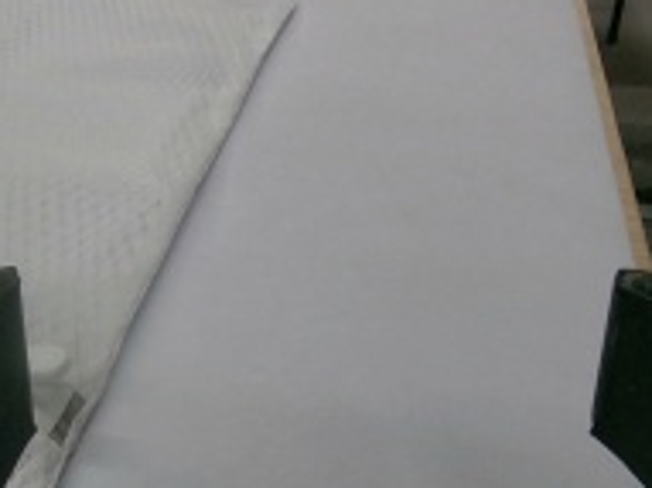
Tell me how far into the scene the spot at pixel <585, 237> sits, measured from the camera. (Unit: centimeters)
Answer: roughly 25.1cm
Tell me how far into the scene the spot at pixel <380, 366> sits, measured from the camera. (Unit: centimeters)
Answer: roughly 20.8cm
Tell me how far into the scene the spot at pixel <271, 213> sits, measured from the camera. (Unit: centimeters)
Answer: roughly 26.9cm
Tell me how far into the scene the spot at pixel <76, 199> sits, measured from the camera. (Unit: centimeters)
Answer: roughly 28.1cm
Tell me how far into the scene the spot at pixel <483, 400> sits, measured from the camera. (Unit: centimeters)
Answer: roughly 19.7cm
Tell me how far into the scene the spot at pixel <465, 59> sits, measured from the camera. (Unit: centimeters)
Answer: roughly 36.1cm
